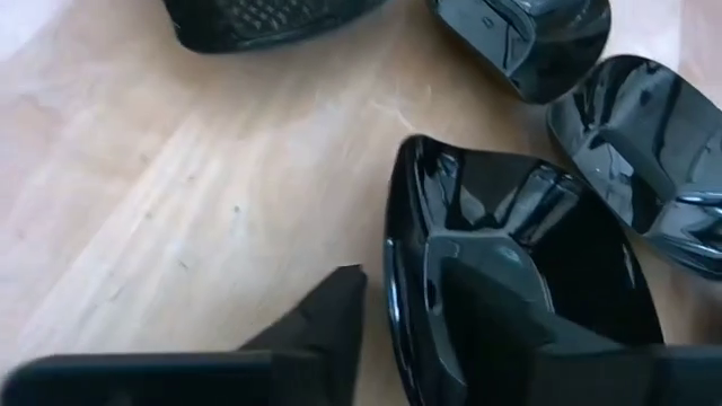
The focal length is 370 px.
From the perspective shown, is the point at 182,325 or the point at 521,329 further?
the point at 182,325

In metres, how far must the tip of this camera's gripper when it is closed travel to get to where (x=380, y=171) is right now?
0.030

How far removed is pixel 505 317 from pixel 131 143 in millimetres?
95

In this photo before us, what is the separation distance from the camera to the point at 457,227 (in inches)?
4.03

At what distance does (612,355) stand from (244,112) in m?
0.096

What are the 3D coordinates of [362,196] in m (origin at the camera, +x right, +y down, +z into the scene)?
(0.000, -0.003, 0.106)

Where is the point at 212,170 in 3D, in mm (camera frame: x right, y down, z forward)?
(-39, -9, 95)

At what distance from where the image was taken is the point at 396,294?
8.7 cm

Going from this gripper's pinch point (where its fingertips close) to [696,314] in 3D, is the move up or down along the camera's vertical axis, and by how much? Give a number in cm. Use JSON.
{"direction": "down", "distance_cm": 2.0}

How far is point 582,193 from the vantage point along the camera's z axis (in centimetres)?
11.6

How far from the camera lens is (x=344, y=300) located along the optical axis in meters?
0.078

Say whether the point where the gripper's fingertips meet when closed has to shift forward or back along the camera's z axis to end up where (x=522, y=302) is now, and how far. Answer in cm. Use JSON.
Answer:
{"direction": "back", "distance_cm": 3.6}

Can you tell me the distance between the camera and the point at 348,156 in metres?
0.107

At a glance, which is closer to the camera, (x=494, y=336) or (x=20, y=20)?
(x=494, y=336)

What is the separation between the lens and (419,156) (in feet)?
0.329

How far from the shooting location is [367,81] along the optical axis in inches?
4.59

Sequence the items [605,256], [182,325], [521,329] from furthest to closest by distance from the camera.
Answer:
1. [605,256]
2. [182,325]
3. [521,329]

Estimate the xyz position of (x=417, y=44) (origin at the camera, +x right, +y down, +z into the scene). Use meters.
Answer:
(0.019, -0.057, 0.127)

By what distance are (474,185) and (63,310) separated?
0.347 feet

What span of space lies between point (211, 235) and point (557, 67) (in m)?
0.127

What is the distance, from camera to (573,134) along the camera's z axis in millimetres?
129

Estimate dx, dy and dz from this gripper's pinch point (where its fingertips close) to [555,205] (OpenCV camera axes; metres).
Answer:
(0.049, -0.019, 0.003)

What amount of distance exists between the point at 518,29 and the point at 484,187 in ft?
0.208

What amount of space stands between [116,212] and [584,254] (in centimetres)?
13.0

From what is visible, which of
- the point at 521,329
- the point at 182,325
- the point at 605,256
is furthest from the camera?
the point at 605,256

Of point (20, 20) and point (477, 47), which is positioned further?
point (477, 47)

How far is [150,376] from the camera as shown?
3.5 cm
